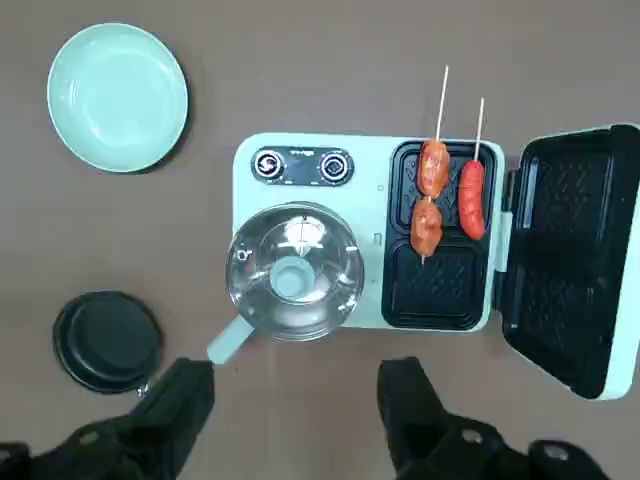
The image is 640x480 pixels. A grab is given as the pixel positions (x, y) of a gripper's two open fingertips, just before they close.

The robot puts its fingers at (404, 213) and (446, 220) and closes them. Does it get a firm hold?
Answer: Yes

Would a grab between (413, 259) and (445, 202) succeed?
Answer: Yes

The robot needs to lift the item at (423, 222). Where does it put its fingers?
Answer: [[409, 207], [445, 219]]

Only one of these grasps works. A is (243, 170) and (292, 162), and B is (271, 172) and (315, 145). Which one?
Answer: A

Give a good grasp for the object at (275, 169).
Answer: [[246, 179], [289, 151]]

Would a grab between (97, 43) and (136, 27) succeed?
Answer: No

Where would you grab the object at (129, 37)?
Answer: [[157, 66], [172, 47]]

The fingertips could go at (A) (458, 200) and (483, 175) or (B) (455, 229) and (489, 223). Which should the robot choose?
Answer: B

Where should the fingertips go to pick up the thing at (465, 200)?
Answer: [[445, 201], [496, 202]]

